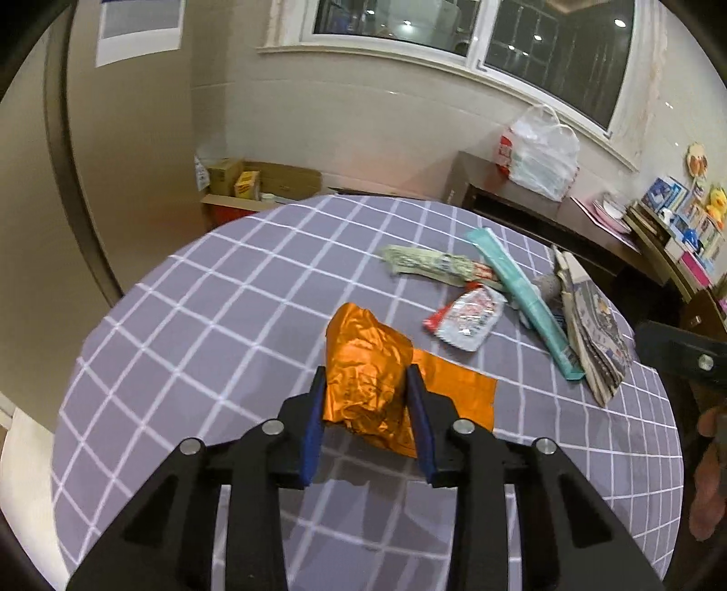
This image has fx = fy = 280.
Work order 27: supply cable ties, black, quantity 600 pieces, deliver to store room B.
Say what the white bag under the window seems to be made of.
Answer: It seems to be made of thin plastic.
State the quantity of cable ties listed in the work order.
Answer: The work order lists 600 pieces.
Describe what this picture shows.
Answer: A black two-fingered gripper holds a crumpled, shiny orange wrapper over a table with a grey and white checked covering, with several other wrappers and strips lying further back and a window behind.
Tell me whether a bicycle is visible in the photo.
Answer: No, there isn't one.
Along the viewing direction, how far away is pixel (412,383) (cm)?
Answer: 10.4 centimetres
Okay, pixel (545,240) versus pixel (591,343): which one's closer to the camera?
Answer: Pixel (591,343)
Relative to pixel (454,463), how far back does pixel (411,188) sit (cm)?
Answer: 98.5 centimetres
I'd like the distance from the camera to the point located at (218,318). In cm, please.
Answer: 15.9 centimetres
